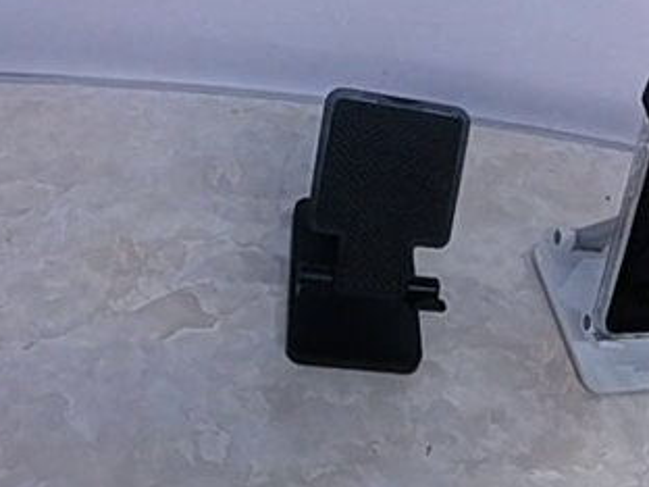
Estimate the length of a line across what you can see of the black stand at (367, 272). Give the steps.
Physical span: about 13.6 cm
Edges: (354, 369), (391, 99)
Apparent span = sqrt((391 - 354)^2 + (369 - 99)^2) = 273 px
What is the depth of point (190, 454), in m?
0.320
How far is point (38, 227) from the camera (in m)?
0.370
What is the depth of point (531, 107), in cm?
57.6
